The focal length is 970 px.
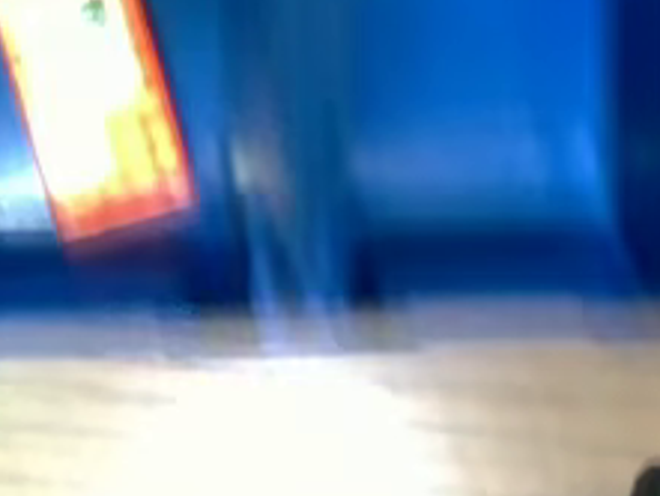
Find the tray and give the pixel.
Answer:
(273, 10)

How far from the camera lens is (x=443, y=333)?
27.8 cm

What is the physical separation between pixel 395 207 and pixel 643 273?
62 millimetres

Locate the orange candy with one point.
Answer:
(91, 85)

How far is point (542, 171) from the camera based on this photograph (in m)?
0.27

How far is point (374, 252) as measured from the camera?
254 millimetres

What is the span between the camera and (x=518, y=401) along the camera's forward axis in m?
0.28

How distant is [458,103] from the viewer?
260 mm

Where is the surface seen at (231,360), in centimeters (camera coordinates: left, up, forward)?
(2.7, -3.0, 26.4)

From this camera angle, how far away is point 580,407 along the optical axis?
0.947 feet

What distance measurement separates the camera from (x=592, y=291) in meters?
0.25

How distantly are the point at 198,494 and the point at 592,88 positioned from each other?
151 millimetres

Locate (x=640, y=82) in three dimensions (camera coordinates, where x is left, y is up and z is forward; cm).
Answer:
(-7.6, 4.2, 25.2)

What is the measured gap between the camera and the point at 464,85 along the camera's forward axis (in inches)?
10.21
